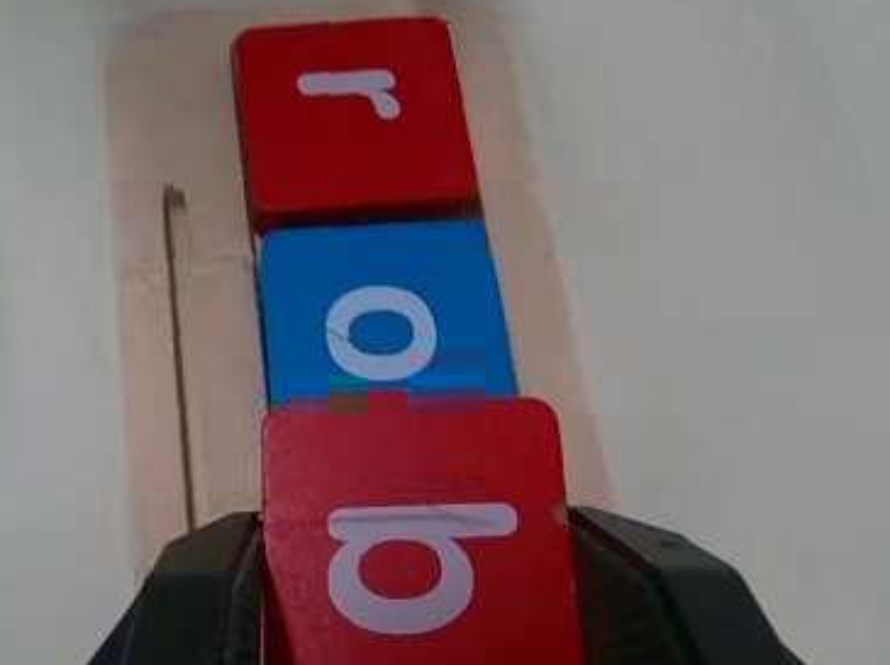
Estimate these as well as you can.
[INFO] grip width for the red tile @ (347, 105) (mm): 28
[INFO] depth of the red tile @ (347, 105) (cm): 12.1
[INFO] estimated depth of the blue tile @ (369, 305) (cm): 11.3
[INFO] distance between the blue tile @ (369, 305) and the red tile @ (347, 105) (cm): 2.8
